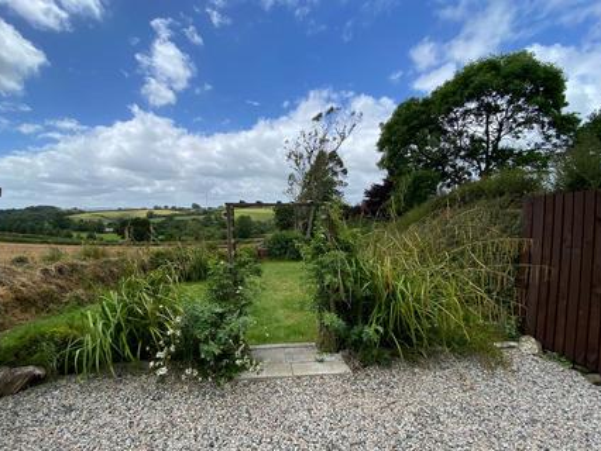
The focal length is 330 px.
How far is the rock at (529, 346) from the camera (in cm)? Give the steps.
Edge pixels: (518, 345), (541, 345)
True size ≈ 21.4 cm
Size in pixels = 541 − 518 = 23 px
Distance = focal length × true size / size in pixels = 330 × 21.4 / 23 = 307.0 cm
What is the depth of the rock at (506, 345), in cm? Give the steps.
Edge pixels: (494, 344), (517, 342)
True size ≈ 21.9 cm
Size in pixels = √((517 − 494)² + (344 − 342)²) = 23 px
Distance = focal length × true size / size in pixels = 330 × 21.9 / 23 = 314.2 cm
